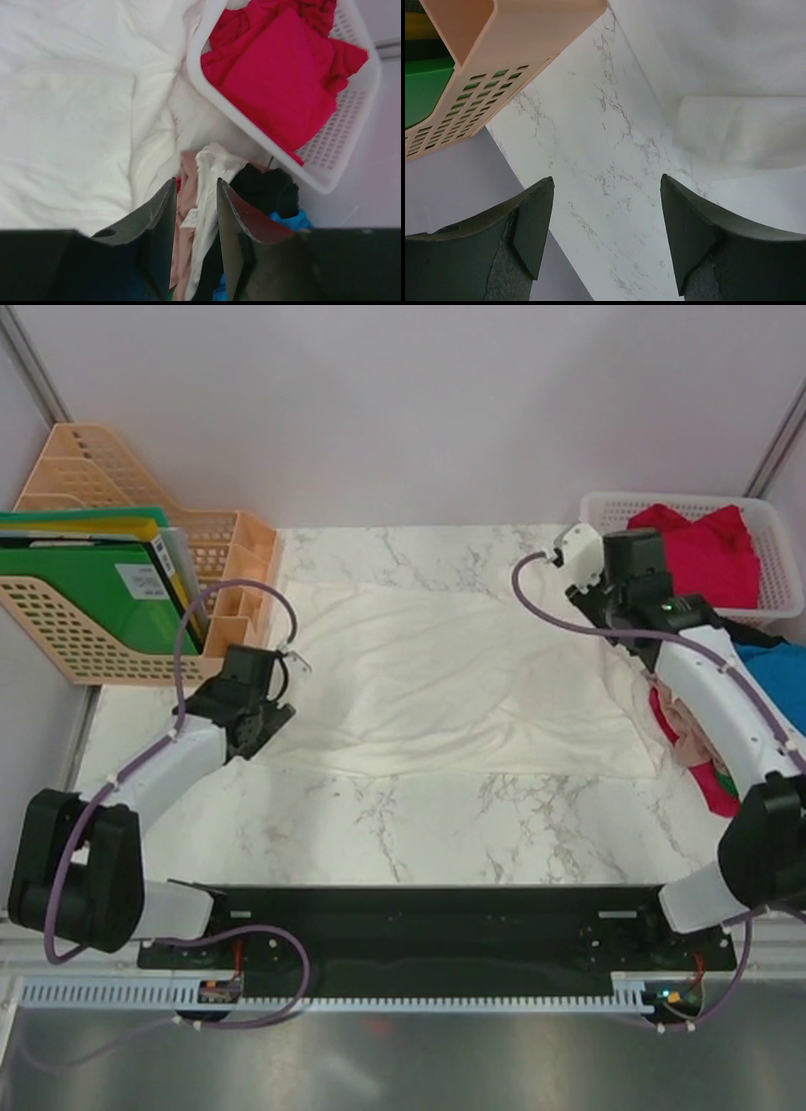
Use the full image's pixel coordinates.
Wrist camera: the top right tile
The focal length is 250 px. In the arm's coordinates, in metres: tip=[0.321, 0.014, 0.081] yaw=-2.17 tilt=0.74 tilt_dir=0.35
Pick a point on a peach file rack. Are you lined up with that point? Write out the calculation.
Peach file rack: pixel (518, 44)
Where the gripper would land, going straight down: (658, 142)
Error right in the picture ≈ -0.079 m
Error up in the picture ≈ 0.075 m
Picture right, in the arm's axes = (cos(yaw), sin(yaw)) = (cos(-2.17), sin(-2.17)) = (-0.564, -0.826)
Picture up, in the arm's axes = (-sin(yaw), cos(yaw)) = (0.826, -0.564)
Move = error right · picture right + error up · picture up = -0.079 · (-0.564, -0.826) + 0.075 · (0.826, -0.564) = (0.107, 0.023) m
Target = tip + move = (0.321, 0.014) + (0.107, 0.023) = (0.428, 0.037) m
Length of the move = √(0.107² + 0.023²) = 0.109 m
Lined up (within 0.02 m)? 0.109 ≥ 0.02, so no
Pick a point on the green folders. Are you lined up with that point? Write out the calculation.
Green folders: pixel (424, 87)
Where the gripper would land, going straight down: (658, 142)
Error right in the picture ≈ -0.125 m
Error up in the picture ≈ 0.049 m
Picture right, in the arm's axes = (cos(yaw), sin(yaw)) = (cos(-2.17), sin(-2.17)) = (-0.564, -0.826)
Picture up, in the arm's axes = (-sin(yaw), cos(yaw)) = (0.826, -0.564)
Move = error right · picture right + error up · picture up = -0.125 · (-0.564, -0.826) + 0.049 · (0.826, -0.564) = (0.111, 0.076) m
Target = tip + move = (0.321, 0.014) + (0.111, 0.076) = (0.432, 0.090) m
Length of the move = √(0.111² + 0.076²) = 0.135 m
Lined up (within 0.02 m)? 0.135 ≥ 0.02, so no
